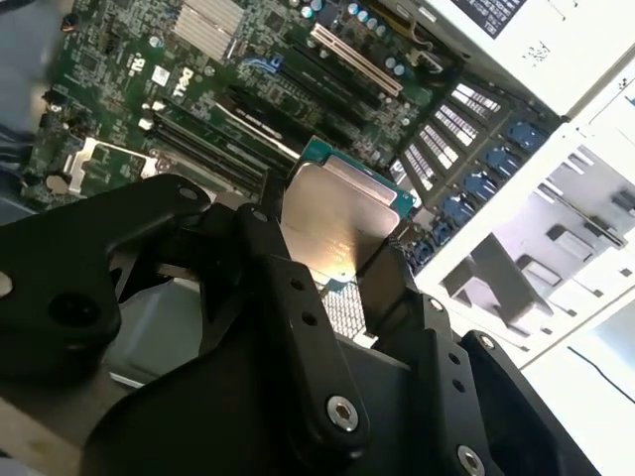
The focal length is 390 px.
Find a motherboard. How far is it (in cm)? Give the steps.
Location: (210, 91)
Edges: (47, 104), (434, 104)
Size in pixels = 434 - 47 = 387 px
True size ~ 33.6 cm
Distance = focal length * true size / size in pixels = 390 * 33.6 / 387 = 33.9 cm
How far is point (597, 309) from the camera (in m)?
0.508
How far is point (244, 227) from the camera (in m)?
0.109
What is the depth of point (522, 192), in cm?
22.4
